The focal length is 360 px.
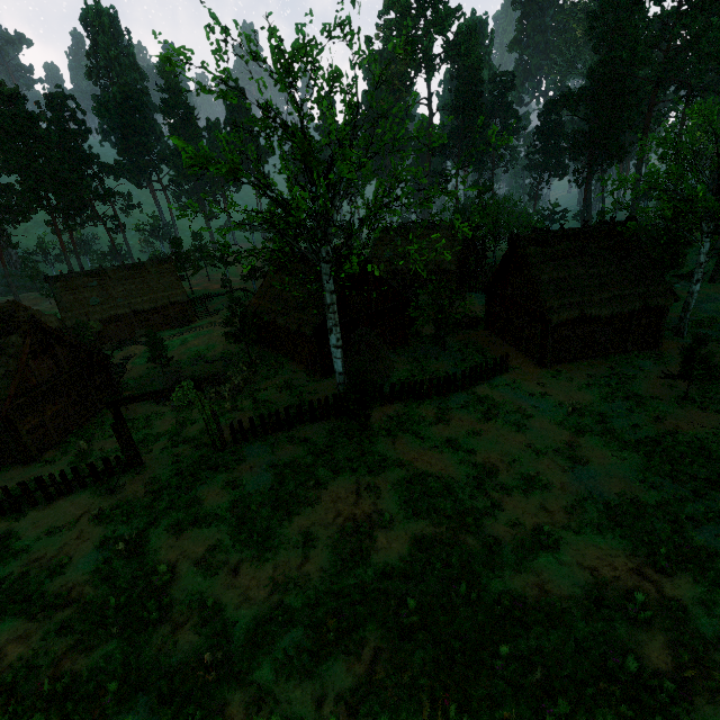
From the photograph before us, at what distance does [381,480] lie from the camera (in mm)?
14219

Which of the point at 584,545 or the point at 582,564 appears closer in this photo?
the point at 582,564

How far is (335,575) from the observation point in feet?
34.1

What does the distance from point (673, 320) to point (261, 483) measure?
3227 centimetres

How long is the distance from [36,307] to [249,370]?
5081 centimetres

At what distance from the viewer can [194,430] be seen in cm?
1952

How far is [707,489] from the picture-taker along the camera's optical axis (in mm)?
12648

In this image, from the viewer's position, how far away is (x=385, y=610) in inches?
365

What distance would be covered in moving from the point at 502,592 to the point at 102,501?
596 inches

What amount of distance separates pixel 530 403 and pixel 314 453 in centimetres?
1197

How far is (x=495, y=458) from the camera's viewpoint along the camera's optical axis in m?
15.9

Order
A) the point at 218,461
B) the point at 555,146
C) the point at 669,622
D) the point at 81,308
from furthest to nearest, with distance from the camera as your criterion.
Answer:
the point at 555,146
the point at 81,308
the point at 218,461
the point at 669,622

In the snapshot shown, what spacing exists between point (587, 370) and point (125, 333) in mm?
45027

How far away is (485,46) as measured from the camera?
77562 millimetres

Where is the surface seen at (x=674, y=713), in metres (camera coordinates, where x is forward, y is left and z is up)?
(6.75, -5.89, -6.63)

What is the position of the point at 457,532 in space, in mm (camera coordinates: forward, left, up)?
(11500, -3109, -5516)

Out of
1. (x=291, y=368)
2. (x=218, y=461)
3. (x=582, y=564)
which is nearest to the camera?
(x=582, y=564)

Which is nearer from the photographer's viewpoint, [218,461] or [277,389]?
[218,461]

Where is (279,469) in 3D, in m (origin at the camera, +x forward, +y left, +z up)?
(15.11, 3.38, -4.60)

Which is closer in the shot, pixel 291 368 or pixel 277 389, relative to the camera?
pixel 277 389

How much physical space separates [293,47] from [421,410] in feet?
52.3

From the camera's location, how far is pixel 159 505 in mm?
13984

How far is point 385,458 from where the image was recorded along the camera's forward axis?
50.8 ft
